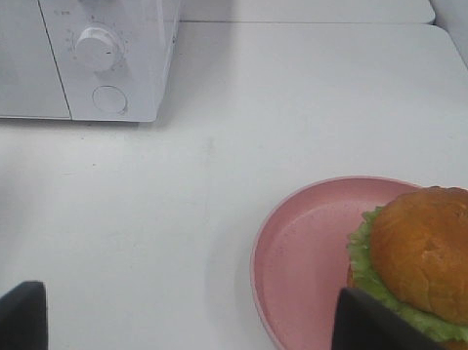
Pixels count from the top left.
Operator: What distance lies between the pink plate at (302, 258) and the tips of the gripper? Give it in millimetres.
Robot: 291
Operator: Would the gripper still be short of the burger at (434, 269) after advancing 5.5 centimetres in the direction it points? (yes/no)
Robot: yes
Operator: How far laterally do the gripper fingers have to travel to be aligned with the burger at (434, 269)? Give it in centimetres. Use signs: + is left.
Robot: -13.0
